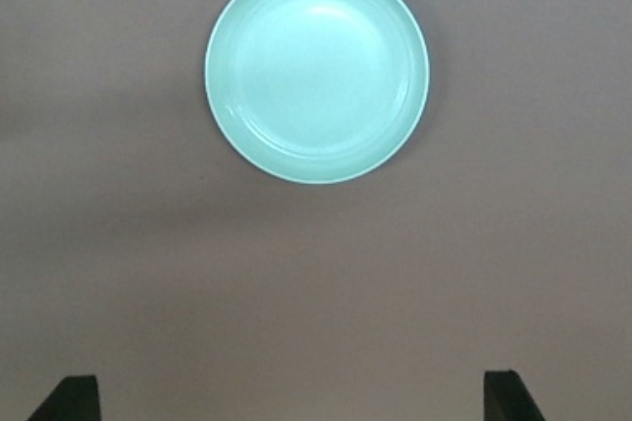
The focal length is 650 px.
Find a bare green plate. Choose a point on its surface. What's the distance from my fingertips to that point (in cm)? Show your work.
Where the fingertips would meet: pixel (298, 365), depth ≈ 15.5 cm
Bare green plate: pixel (316, 73), depth ≈ 58.6 cm
Ahead = object depth − fingertip depth = 58.6 − 15.5 = 43.1 cm
Right of the fingertips ≈ -1.1 cm
Down from the fingertips ≈ -11.6 cm
Total distance = √(ahead² + right² + down²) = √(43.1² + (-1.1)² + (-11.6)²) = 44.6 cm
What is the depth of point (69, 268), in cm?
63.6
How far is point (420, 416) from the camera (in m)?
0.678
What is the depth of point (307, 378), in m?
0.667
